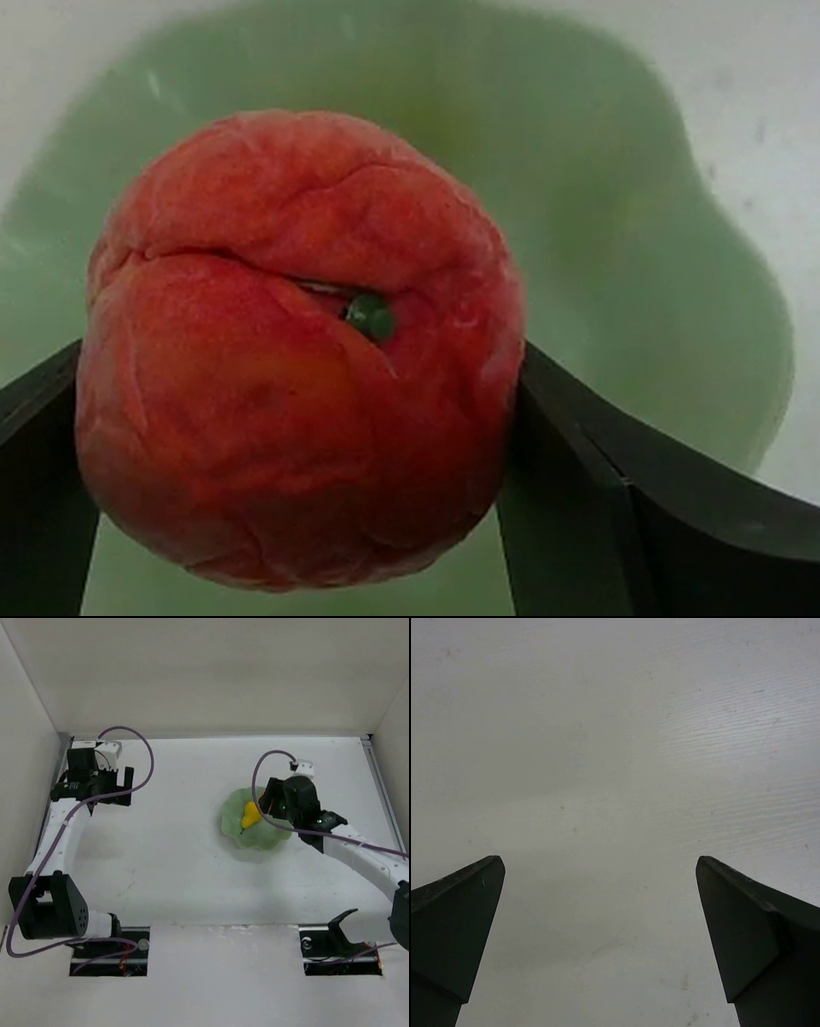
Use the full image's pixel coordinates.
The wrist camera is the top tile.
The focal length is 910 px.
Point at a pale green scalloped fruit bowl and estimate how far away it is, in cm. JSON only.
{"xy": [671, 254], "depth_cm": 23.0}
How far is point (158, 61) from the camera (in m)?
0.271
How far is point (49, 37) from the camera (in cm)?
36.2
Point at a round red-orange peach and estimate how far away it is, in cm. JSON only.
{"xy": [302, 346], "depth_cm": 10.4}
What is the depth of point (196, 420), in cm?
10.3
